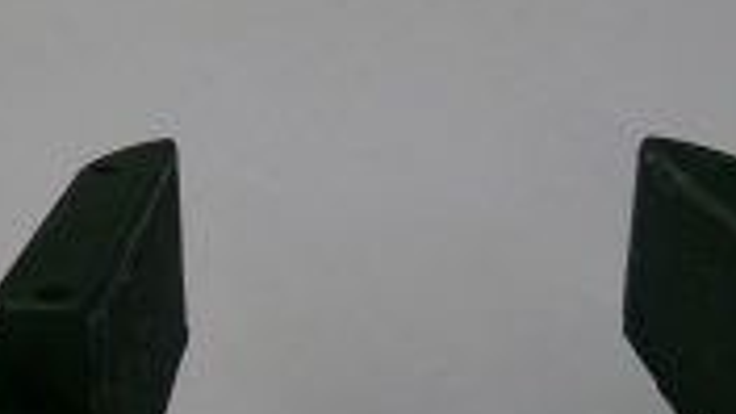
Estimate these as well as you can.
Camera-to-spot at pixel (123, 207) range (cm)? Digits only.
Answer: 8.7
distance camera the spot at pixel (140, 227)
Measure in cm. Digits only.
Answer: 8.5
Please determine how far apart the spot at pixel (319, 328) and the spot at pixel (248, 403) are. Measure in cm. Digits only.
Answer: 2.3
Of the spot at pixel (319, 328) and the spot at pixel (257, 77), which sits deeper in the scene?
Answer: spot at pixel (257, 77)
